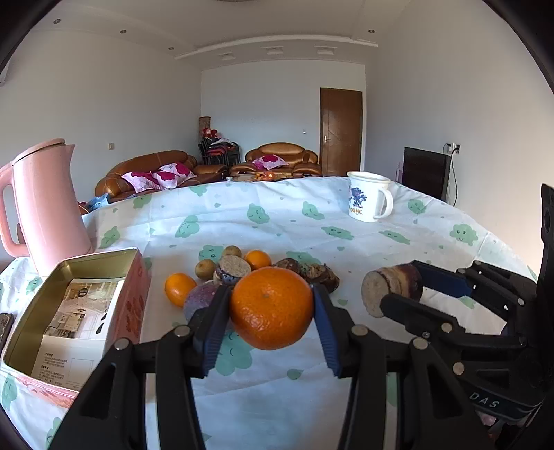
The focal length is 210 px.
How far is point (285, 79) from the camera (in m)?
3.44
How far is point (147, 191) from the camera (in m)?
1.97
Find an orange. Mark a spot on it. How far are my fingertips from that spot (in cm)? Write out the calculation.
Where the fingertips would meet: pixel (270, 291), depth ≈ 13.1 cm
Orange: pixel (272, 302), depth ≈ 9.8 cm
Forward = object depth - fingertip depth = 9.8 - 13.1 = -3.3 cm
Right of the fingertips ≈ 0.1 cm
Down from the fingertips ≈ -0.3 cm
Total distance = √(forward² + right² + down²) = √((-3.3)² + 0.1² + (-0.3)²) = 3.3 cm
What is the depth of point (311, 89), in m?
3.46
